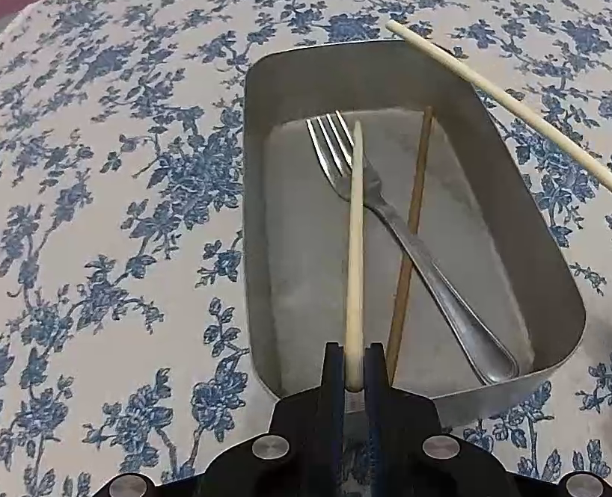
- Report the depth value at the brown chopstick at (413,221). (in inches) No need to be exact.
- It's about 9 in away.
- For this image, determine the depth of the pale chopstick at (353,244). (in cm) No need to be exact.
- Maybe 17 cm.
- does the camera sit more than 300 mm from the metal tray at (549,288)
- No
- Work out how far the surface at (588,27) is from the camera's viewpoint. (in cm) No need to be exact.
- That's 36 cm.
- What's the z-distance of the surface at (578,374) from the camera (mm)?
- That's 182 mm.
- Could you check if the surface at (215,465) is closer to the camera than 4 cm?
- No
